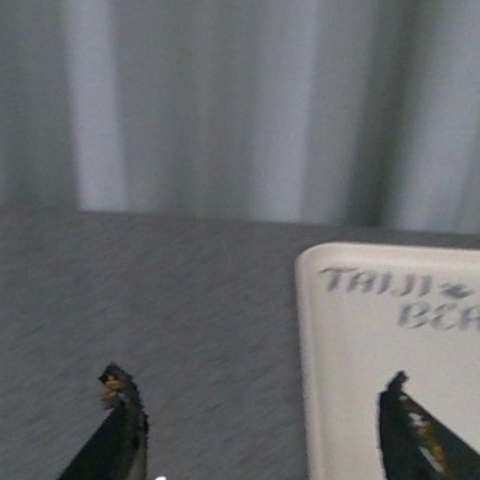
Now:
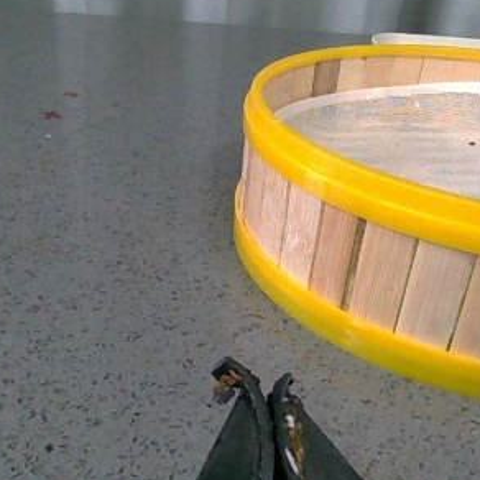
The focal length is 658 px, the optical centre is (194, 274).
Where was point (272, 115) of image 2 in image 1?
out of view
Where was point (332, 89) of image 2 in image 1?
out of view
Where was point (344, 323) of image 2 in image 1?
out of view
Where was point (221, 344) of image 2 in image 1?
out of view
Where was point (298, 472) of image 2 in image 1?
on the gripper
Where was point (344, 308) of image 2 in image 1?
out of view
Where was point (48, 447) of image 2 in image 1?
out of view
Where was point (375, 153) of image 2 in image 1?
out of view
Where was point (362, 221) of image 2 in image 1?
out of view
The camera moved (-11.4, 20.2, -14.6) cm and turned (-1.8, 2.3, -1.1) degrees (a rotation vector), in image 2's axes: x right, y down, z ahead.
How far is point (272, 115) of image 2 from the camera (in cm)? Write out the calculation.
Same point in image 1: out of view, so can't triangulate
Depth by eye ~ 25.0 cm
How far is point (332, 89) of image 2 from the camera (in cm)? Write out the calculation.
Same point in image 1: out of view, so can't triangulate
Depth by eye ~ 35.7 cm
